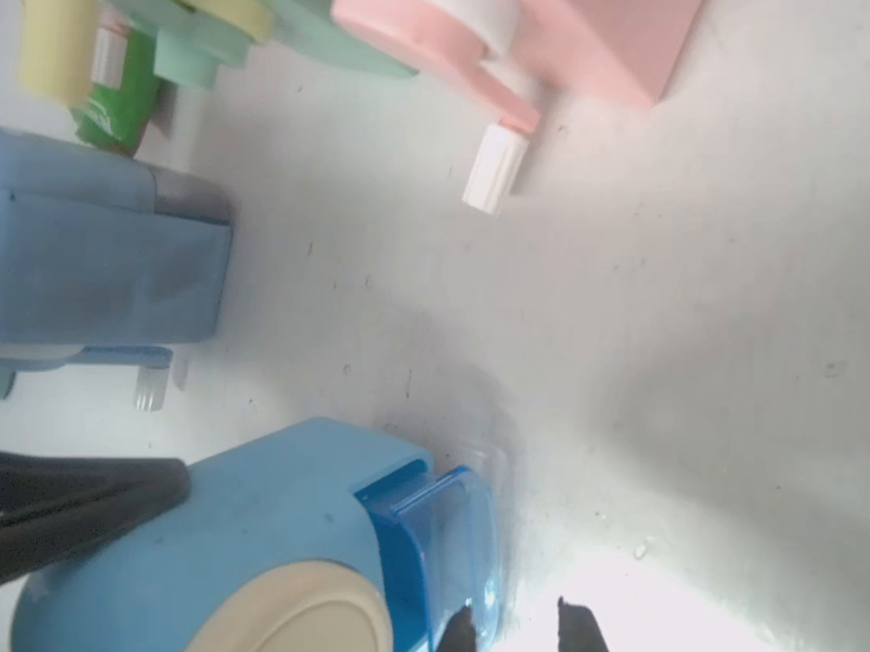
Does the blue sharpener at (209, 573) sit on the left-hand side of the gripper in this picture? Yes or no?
yes
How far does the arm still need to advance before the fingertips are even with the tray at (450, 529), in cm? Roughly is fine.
4
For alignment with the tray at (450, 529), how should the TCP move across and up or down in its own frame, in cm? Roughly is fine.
left 1, then down 2
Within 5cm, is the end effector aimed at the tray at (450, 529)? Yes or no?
yes
